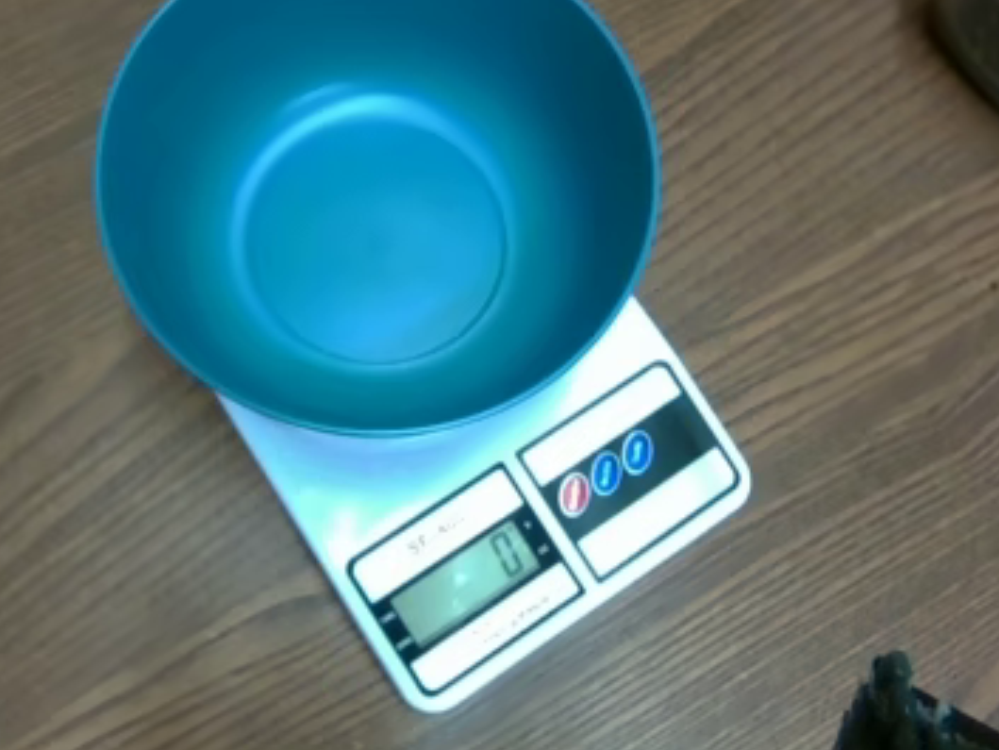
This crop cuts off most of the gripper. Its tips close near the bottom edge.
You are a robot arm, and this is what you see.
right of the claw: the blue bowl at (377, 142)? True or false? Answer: false
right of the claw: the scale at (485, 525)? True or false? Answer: true
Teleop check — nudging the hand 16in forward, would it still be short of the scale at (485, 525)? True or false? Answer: false
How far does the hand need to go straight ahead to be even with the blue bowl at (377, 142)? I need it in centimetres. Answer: 27.9
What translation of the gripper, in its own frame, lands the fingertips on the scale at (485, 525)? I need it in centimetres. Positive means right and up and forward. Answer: [2.4, -11.4, 20.5]
